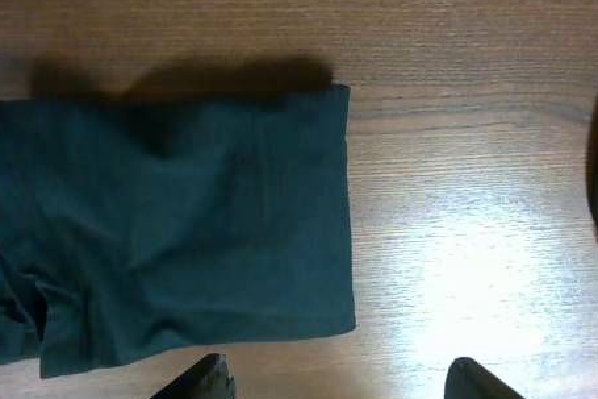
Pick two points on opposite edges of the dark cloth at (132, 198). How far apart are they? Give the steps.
Physical span ≈ 14.9 cm
Endpoints: (128, 106), (140, 358)
Span in the image = √((140 - 128)² + (358 - 106)²) = 252 px
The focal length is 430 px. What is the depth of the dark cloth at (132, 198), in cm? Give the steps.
Distance = focal length · physical span / span in the image = 430 · 14.9 / 252 = 25.4 cm
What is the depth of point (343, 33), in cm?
23.7
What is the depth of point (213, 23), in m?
0.227
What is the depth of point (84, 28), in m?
0.220
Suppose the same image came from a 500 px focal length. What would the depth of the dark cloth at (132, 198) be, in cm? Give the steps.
Distance = focal length · physical span / span in the image = 500 · 14.9 / 252 = 29.6 cm
